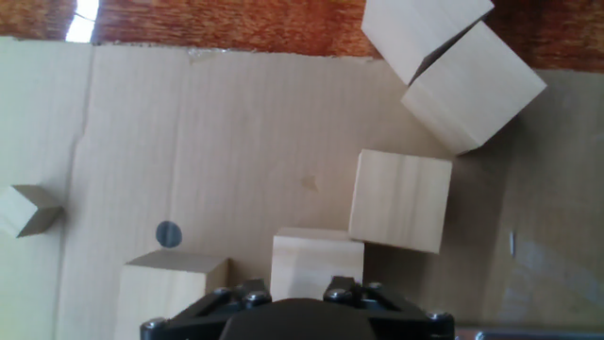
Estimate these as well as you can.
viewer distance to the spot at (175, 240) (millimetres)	350
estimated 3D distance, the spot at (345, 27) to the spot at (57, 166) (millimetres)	268
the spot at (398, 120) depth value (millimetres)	341
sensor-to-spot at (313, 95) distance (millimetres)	347
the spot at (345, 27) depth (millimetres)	353
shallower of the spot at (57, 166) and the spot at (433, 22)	spot at (433, 22)
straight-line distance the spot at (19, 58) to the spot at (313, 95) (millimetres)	256
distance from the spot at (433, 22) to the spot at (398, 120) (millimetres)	82
